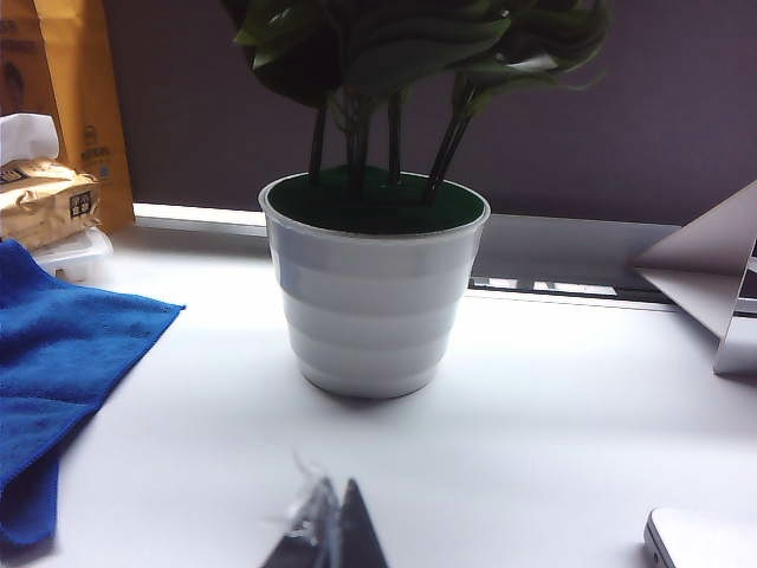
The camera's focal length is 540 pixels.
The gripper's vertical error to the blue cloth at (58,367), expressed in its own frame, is 159 millimeters down.
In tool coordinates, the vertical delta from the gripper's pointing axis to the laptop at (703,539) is 160 millimeters down.
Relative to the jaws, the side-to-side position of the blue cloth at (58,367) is 229 millimeters left.
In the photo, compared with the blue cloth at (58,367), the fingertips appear lower.
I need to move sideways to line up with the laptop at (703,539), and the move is 164 millimeters right.
